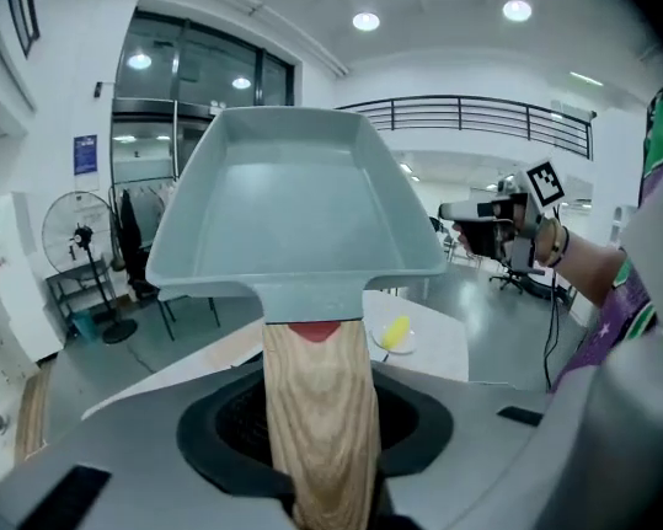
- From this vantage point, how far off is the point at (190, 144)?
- 2.22m.
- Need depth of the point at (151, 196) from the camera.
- 1.83m.
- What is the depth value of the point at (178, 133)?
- 1.99m.
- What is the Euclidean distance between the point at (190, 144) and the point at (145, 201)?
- 1.21m.
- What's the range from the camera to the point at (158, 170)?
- 1.91m.
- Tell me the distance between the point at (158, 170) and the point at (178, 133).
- 0.70m.
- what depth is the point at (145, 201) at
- 1.80m.
